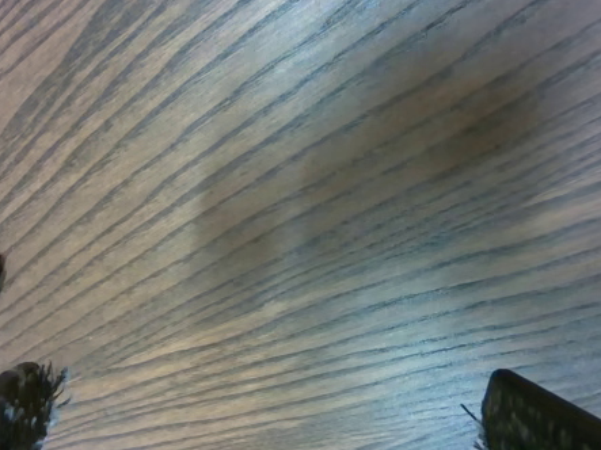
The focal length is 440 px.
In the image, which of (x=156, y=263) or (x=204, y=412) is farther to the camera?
(x=204, y=412)

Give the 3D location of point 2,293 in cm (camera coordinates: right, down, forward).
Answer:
(-13.9, 3.2, 19.4)

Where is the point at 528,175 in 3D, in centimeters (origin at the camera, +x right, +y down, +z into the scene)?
(6.6, -1.4, 13.2)

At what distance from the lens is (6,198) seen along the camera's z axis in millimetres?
174

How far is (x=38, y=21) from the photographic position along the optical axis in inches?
5.72

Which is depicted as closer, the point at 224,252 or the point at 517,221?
the point at 517,221

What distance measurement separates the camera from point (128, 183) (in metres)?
0.16

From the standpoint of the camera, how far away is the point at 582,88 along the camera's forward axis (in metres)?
0.12

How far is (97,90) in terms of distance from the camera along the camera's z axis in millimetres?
150

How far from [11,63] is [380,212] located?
0.14 metres

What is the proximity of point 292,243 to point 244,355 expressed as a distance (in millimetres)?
55

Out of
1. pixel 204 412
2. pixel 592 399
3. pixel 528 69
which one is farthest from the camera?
pixel 204 412

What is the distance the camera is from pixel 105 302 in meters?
0.18

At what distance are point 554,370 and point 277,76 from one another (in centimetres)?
13.3

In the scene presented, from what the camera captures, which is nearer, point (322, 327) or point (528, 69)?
point (528, 69)

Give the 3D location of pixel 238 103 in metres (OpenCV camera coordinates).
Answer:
(-0.020, -0.039, 0.141)

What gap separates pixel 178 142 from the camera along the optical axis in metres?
0.15

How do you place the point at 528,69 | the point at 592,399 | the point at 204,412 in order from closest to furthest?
the point at 528,69, the point at 592,399, the point at 204,412

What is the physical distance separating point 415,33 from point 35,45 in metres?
0.13

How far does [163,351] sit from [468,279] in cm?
12.6

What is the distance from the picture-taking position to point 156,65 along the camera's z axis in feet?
0.47

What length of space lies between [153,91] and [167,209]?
0.138 feet

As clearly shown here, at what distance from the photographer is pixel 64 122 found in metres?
0.16
